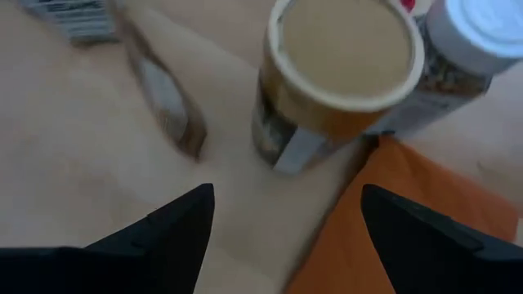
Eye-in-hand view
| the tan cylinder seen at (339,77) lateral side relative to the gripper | right |
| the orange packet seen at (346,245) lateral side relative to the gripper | right |
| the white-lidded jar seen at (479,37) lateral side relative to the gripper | right |
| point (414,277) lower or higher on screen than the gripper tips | lower |
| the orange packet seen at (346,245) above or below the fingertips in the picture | below |
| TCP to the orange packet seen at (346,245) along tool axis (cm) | 4.7 |
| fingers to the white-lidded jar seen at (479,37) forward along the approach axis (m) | 0.021 |
